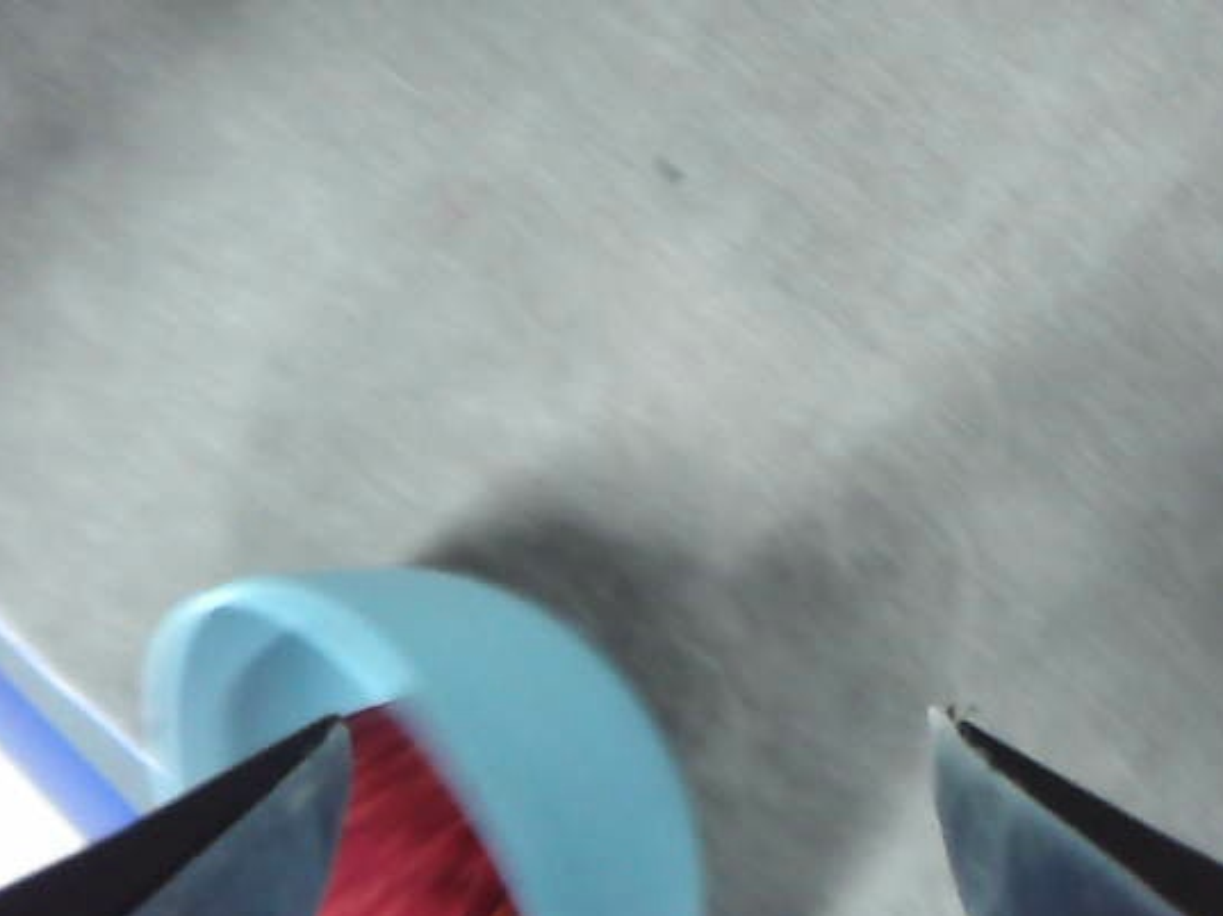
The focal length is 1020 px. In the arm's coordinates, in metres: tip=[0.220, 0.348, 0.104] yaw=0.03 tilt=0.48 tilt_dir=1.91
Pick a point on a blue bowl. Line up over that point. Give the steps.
Blue bowl: pixel (554, 762)
Going straight down, the gripper lands at: (713, 695)
Offset right in the image: about -0.025 m
Offset up in the image: about -0.010 m
Image right, in the arm's axes = (cos(yaw), sin(yaw)) = (cos(0.03), sin(0.03)) = (1.000, 0.030)
Image up, in the arm's axes = (-sin(yaw), cos(yaw)) = (-0.030, 1.000)
Move = offset right * image right + offset up * image up = -0.025 * (1.000, 0.030) + (-0.010) * (-0.030, 1.000) = (-0.025, -0.011) m
Target = tip + move = (0.220, 0.348) + (-0.025, -0.011) = (0.195, 0.337) m
Length of the move = sqrt((-0.025)^2 + (-0.011)^2) = 0.027 m
Lined up before moving (within 0.02 m)? 0.027 >= 0.02, so no
